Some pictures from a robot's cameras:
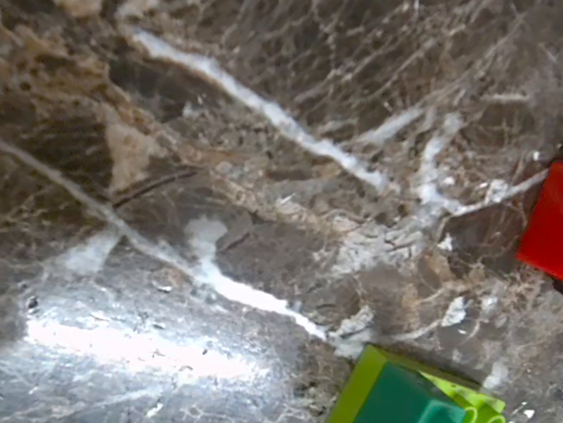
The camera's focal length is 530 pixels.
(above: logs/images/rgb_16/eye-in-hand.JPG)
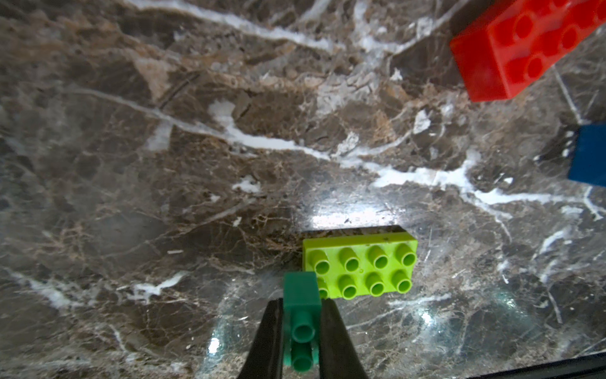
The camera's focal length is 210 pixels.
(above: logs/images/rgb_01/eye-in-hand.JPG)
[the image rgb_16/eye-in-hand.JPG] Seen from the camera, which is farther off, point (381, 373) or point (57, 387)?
point (381, 373)
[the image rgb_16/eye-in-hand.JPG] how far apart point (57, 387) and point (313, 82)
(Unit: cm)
around 9.7 centimetres
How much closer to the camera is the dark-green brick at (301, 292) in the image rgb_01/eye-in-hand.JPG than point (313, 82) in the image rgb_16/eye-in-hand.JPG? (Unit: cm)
4.9 centimetres
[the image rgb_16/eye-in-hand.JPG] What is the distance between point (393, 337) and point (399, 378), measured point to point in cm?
around 1.9 centimetres
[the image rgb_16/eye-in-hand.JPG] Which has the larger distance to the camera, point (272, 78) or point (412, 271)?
point (412, 271)
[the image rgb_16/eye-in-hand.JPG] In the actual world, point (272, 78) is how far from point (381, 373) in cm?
around 8.9 centimetres
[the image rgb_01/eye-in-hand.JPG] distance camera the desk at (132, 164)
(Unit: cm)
around 9.3 centimetres
